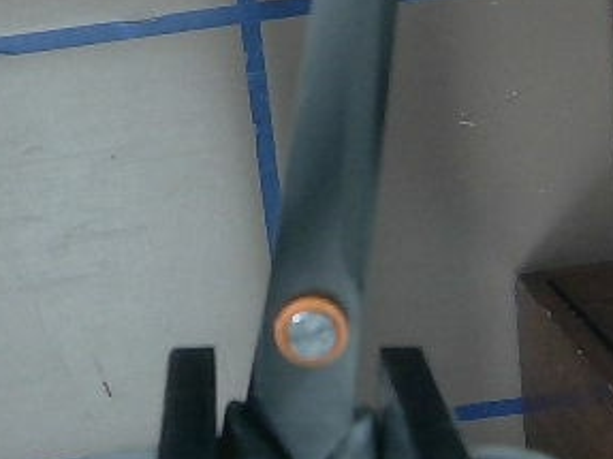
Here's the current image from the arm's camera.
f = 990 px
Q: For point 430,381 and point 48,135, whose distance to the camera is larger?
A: point 48,135
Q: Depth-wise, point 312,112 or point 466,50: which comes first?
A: point 312,112
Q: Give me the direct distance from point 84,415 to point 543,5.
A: 32.7cm
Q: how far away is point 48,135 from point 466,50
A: 21.8cm
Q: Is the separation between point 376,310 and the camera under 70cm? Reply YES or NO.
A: YES
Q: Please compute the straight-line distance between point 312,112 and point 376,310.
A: 40.8cm
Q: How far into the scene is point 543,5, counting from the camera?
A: 50.0cm
